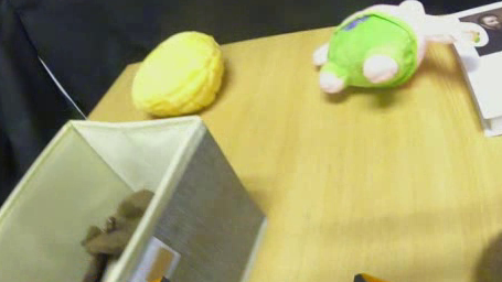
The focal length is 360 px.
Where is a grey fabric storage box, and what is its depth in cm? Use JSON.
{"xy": [205, 208], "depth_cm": 26.2}
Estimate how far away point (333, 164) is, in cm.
41.3
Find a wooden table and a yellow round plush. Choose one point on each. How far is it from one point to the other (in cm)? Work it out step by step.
Wooden table: at (382, 186), depth ≈ 36.5 cm
Yellow round plush: at (178, 74), depth ≈ 52.7 cm
Difference in the image plane ≈ 30.3 cm
Depth difference = 52.7 - 36.5 = 16.2 cm
Straight-line distance = sqrt(difference in the image plane^2 + depth difference^2) = sqrt(30.3^2 + 16.2^2) = 34.4 cm
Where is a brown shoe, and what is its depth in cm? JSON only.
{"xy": [111, 241], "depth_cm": 36.2}
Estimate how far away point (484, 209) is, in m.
0.30
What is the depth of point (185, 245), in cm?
23.6
